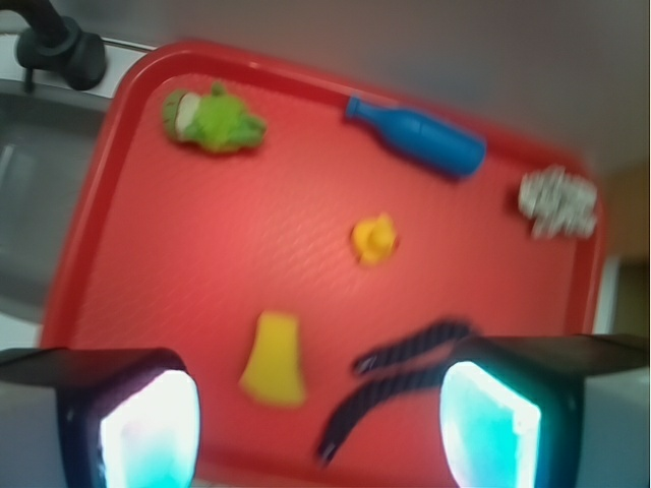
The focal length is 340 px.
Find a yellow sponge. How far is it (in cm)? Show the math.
Location: (274, 357)
Endpoints: (272, 311), (272, 405)
Size in pixels = 405 - 311 = 94 px
Real size: about 6.1 cm
Depth = focal length * real size / size in pixels = 340 * 6.1 / 94 = 22.1 cm
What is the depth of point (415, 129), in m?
0.251
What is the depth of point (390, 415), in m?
0.250
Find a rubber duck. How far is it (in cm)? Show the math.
Location: (374, 238)
Endpoints: (366, 218), (383, 261)
Size in pixels = sqrt((383 - 366)^2 + (261 - 218)^2) = 46 px
Real size: about 3.5 cm
Depth = focal length * real size / size in pixels = 340 * 3.5 / 46 = 25.9 cm
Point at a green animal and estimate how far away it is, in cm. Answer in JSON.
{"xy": [212, 119], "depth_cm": 23.1}
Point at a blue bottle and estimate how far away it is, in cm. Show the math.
Location: (417, 136)
Endpoints: (347, 107), (481, 164)
Size in pixels = sqrt((481 - 347)^2 + (164 - 107)^2) = 146 px
Real size: about 11.2 cm
Depth = focal length * real size / size in pixels = 340 * 11.2 / 146 = 26.1 cm
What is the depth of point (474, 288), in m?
0.268
